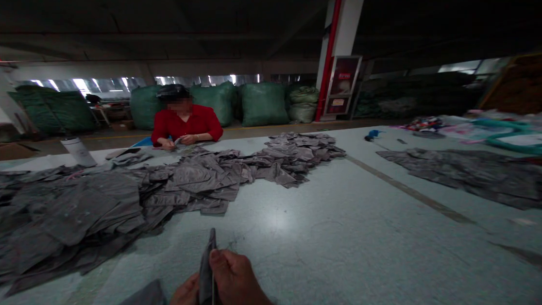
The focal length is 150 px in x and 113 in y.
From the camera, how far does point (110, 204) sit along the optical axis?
1.210ft

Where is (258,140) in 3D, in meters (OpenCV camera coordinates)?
(-0.105, -0.125, 1.161)

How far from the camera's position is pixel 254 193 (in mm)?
584

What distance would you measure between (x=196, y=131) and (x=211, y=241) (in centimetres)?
105.9

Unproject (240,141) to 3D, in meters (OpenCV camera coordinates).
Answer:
(-0.244, -0.116, 1.139)

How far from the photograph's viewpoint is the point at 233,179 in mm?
619

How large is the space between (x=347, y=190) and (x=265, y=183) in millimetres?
315

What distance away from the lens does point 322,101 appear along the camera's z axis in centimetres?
471.4

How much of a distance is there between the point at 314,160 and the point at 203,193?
1.806 feet

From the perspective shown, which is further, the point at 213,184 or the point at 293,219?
the point at 213,184

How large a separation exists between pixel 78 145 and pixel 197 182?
82.2 cm

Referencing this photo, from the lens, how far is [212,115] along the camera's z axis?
1111mm

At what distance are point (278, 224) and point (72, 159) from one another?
1.245 meters

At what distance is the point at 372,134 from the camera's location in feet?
4.078

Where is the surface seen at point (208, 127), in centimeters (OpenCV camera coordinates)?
(-48.8, -25.4, 108.8)

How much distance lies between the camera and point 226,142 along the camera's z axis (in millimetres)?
1114

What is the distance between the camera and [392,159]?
0.912 metres

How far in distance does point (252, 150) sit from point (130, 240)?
0.743 metres

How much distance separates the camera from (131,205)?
380 millimetres
